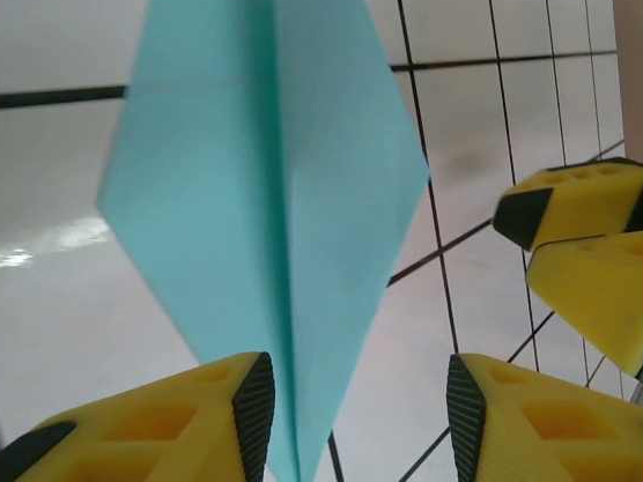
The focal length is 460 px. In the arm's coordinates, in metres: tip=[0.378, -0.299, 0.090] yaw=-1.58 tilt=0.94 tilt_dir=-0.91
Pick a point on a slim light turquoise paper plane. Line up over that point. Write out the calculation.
Slim light turquoise paper plane: pixel (265, 180)
Going straight down, the gripper lands at: (181, 322)
Error right in the picture ≈ 0.032 m
Error up in the picture ≈ 0.048 m
Picture right, in the arm's axes = (cos(yaw), sin(yaw)) = (cos(-1.58), sin(-1.58)) = (-0.009, -1.000)
Picture up, in the arm's axes = (-sin(yaw), cos(yaw)) = (1.000, -0.009)
Move = error right · picture right + error up · picture up = 0.032 · (-0.009, -1.000) + 0.048 · (1.000, -0.009) = (0.048, -0.032) m
New position = tip + move = (0.378, -0.299) + (0.048, -0.032) = (0.426, -0.331) m
Length of the move = √(0.048² + (-0.032)²) = 0.058 m
Already lined up (within 0.02 m)? 0.058 ≥ 0.02, so no
